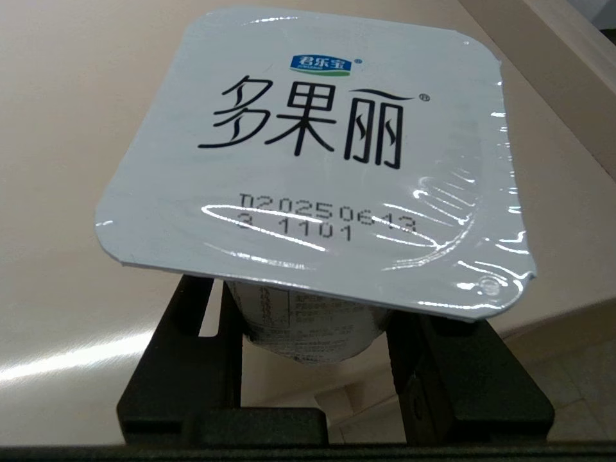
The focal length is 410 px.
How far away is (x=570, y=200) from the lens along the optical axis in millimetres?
219

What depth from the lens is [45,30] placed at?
0.226m

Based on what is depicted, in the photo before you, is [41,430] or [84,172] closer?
[41,430]

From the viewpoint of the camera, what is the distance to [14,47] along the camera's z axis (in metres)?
0.214

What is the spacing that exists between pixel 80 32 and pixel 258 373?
0.706 feet

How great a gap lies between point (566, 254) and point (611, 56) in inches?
5.21

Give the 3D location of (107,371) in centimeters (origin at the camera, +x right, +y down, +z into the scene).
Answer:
(-6.8, 4.8, 13.7)

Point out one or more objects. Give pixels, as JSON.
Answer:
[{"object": "foil-lidded pot", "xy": [321, 160]}]

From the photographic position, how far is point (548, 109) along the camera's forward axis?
251 millimetres

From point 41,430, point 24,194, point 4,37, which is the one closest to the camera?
point 41,430

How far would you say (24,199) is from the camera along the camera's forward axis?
16.5 cm

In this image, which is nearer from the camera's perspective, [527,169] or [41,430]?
[41,430]

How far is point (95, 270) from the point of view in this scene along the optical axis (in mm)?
155

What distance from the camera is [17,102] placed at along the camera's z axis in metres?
0.193

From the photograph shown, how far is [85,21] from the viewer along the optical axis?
23.6 centimetres

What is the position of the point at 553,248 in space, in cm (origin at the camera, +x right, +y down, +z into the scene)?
(11.3, 0.8, 20.3)

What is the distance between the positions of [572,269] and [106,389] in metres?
0.198
